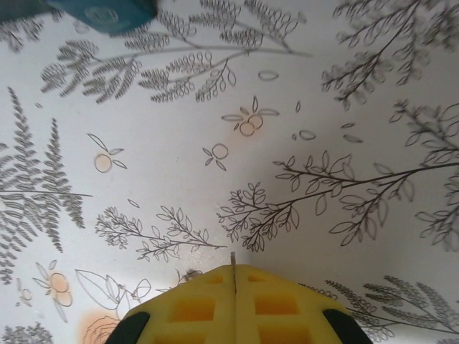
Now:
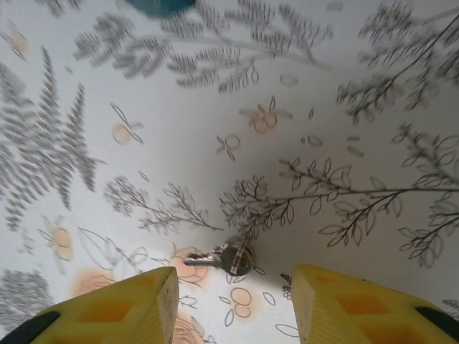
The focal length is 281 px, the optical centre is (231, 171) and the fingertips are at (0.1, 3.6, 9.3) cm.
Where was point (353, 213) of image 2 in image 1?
[362, 206]
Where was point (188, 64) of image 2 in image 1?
[159, 77]
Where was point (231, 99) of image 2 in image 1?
[210, 106]
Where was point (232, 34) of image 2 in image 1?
[199, 37]
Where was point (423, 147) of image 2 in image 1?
[425, 122]
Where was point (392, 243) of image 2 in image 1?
[411, 231]
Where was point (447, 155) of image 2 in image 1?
[453, 125]
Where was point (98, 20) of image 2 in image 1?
[60, 49]
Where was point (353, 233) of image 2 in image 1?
[367, 227]
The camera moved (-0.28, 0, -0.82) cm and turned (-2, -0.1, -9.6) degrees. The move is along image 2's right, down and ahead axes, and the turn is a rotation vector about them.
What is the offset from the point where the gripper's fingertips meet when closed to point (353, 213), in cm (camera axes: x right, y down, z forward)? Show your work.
Match in image 1: (362, 206)
Lens distortion: small
With the camera's turn undone = (362, 206) rotated by (2, 0.1, 9.6) degrees = (355, 217)
Shift in y = 217 - 213 = 4 px, too small to triangulate
Estimated depth ≈ 9.9 cm
Right of the camera = (x - centre x) · depth / focal length = (353 - 231) · 9.9 / 281 = 4.3 cm
Down from the camera = (y - centre y) · depth / focal length = (213 - 171) · 9.9 / 281 = 1.5 cm
From the fingertips = (right, down, depth) - fingertips = (4.3, 1.5, 9.9) - (0.1, 3.6, 9.3) = (4.2, -2.1, 0.6) cm
Between the fingers? maybe
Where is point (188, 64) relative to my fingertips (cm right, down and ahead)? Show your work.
Match in image 1: (159, 77)
Lens distortion: small
With the camera's turn undone = (159, 77) rotated by (2, 0.1, 9.6) degrees = (176, 55)
Shift in x = 176 - 188 = -12 px
Pixels from centre = 176 - 231 = -55 px
Depth = (focal length · move right - pixels from centre · move ahead) / shift = (281 · (-0.28) - (-55) · (-0.82)) / (-12) = (-78.68 - 45.1) / (-12) = -123.78 / (-12) = 10.3 cm
Right of the camera = (x - centre x) · depth / focal length = (188 - 231) · 10.3 / 281 = -1.6 cm
Down from the camera = (y - centre y) · depth / focal length = (64 - 171) · 10.3 / 281 = -3.9 cm
From the fingertips = (right, down, depth) - fingertips = (-1.6, -3.9, 10.3) - (0.1, 3.6, 9.3) = (-1.7, -7.5, 1.0) cm
Between the fingers? no
